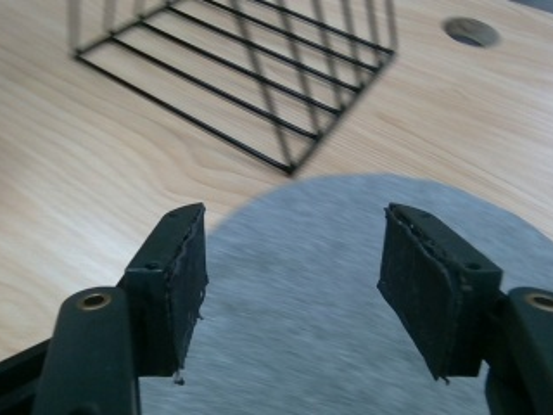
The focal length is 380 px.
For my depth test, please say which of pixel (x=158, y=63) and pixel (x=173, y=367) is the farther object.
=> pixel (x=158, y=63)
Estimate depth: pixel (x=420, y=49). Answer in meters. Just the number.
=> 0.314
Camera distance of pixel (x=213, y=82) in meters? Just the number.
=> 0.266
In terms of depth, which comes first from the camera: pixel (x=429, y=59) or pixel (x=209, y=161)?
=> pixel (x=209, y=161)
